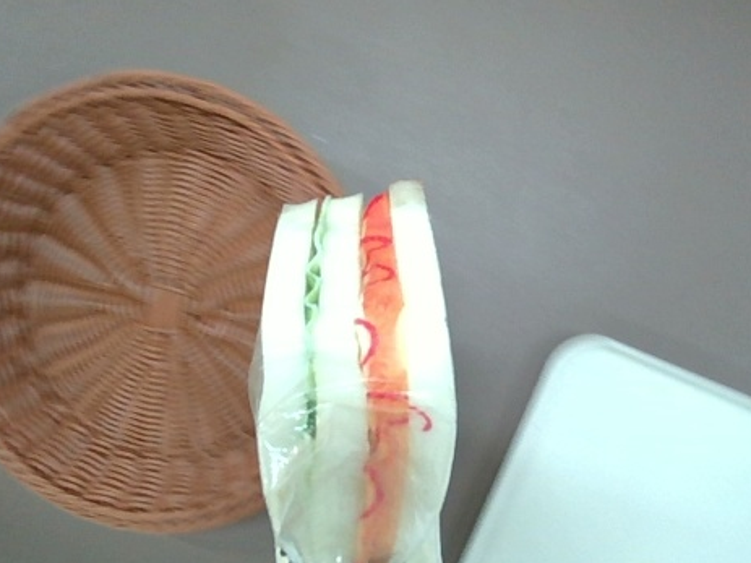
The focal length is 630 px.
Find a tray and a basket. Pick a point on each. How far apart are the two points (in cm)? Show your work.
Tray: pixel (720, 557), depth ~ 45.4 cm
Basket: pixel (106, 296), depth ~ 44.1 cm
Gap in the image plane ~ 47.8 cm
Depth gap = 45.4 - 44.1 = 1.3 cm
Straight-line distance = sqrt(gap in the image plane**2 + depth gap**2) = sqrt(47.8**2 + 1.3**2) = 47.8 cm
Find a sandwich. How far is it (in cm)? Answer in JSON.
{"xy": [356, 411], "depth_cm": 15.0}
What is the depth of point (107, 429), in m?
0.455
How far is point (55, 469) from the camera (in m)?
0.428
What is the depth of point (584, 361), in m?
0.444
